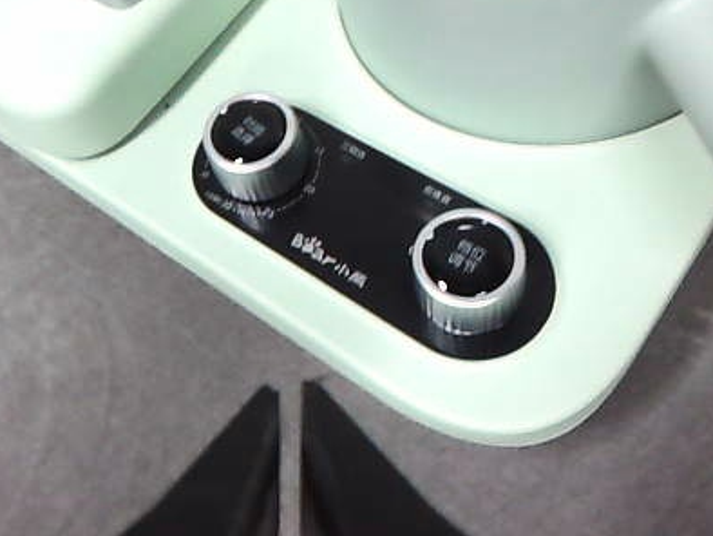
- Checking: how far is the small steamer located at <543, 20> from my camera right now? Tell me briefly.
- Maybe 0.223 metres.
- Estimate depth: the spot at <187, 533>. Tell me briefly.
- Somewhere near 0.081 metres.
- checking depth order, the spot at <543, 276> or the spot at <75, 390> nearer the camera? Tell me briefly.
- The spot at <543, 276>.
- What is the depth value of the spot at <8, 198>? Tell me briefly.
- Around 0.366 metres.
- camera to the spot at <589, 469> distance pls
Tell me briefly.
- Around 0.290 metres.
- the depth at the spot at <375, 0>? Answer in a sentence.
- I'd say 0.253 metres.
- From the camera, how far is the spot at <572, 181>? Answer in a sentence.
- I'd say 0.273 metres.
